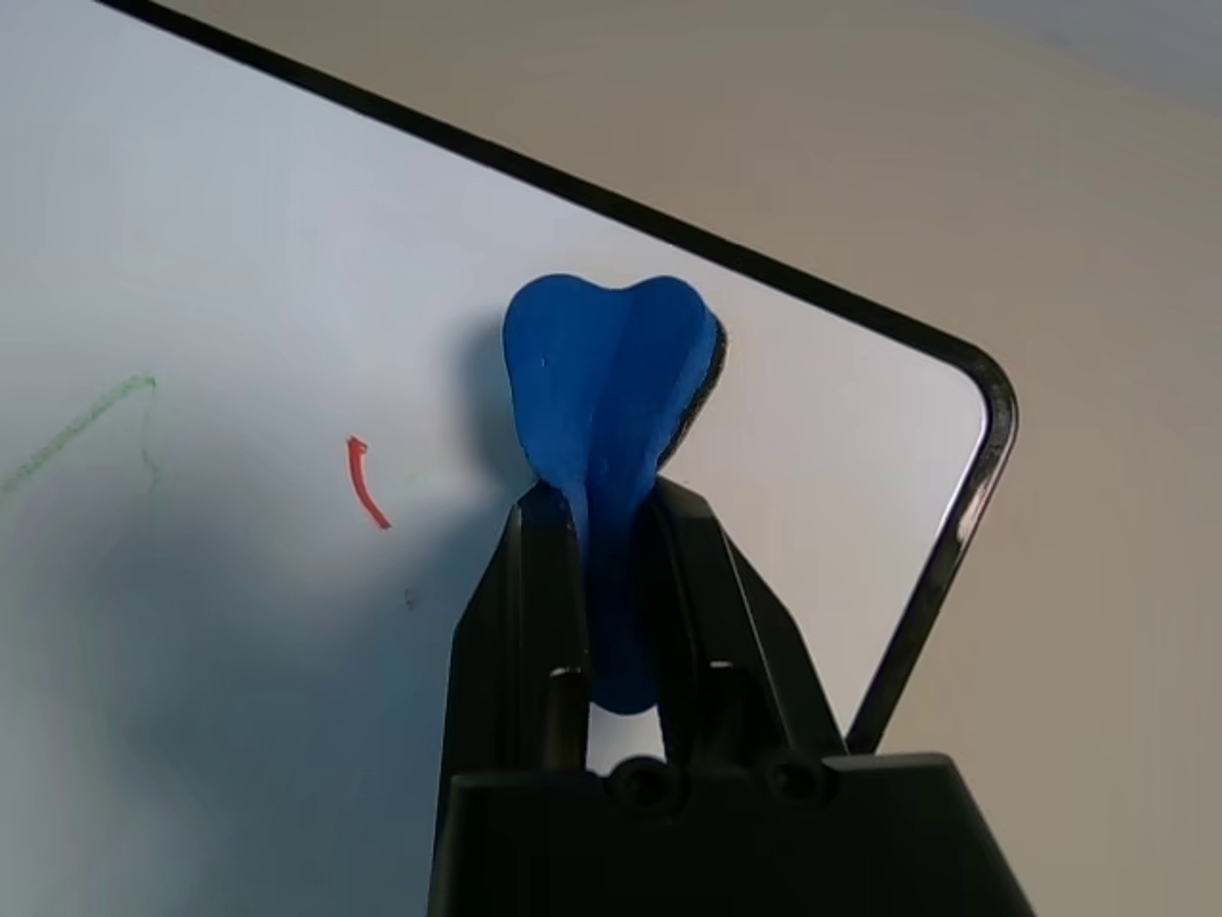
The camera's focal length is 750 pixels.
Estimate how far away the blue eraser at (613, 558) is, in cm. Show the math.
Actual size ≈ 7.9 cm
Edges: (613, 289), (613, 711)
Size in pixels = 711 - 289 = 422 px
Distance from the camera = focal length × actual size / size in pixels = 750 × 7.9 / 422 = 14.0 cm
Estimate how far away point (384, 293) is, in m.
0.198
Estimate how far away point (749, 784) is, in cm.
6.8
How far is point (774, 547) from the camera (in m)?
0.176
